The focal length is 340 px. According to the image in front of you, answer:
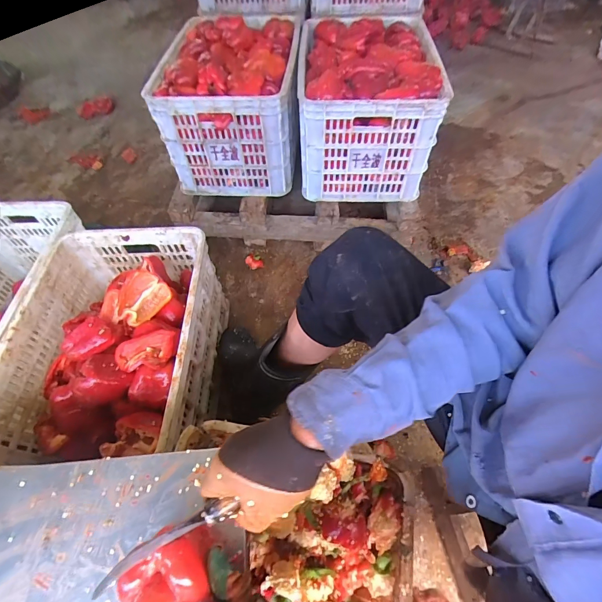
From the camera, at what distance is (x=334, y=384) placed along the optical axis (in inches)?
12.15

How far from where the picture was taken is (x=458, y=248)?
110.4 centimetres

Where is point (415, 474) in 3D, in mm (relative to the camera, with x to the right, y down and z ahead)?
(248, 377, 737)

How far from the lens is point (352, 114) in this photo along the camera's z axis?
0.809 metres

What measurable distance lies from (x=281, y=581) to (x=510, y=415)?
32.6 cm

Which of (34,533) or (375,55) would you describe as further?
(375,55)

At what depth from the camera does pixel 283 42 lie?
3.352 ft

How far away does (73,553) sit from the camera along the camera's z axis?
1.218ft

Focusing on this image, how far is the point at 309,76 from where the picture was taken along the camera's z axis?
104.0 cm

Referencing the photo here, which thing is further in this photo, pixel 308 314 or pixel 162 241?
pixel 162 241

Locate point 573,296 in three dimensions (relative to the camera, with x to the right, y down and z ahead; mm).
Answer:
(205, -3, 259)

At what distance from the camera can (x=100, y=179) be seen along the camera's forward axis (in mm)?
1370

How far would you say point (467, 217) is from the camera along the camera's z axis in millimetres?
1195

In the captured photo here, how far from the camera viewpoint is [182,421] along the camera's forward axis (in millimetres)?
632

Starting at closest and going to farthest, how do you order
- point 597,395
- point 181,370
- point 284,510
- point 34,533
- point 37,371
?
point 597,395
point 284,510
point 34,533
point 181,370
point 37,371

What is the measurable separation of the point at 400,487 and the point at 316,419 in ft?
1.003

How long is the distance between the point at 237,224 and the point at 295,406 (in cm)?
84.0

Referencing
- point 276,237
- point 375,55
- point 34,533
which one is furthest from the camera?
point 276,237

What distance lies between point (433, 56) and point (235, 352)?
929mm

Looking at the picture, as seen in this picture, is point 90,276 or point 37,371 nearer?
point 37,371

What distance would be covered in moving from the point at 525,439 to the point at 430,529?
0.525m

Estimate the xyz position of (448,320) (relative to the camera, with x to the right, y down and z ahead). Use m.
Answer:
(0.141, 0.019, 0.326)

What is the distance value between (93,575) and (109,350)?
397 mm
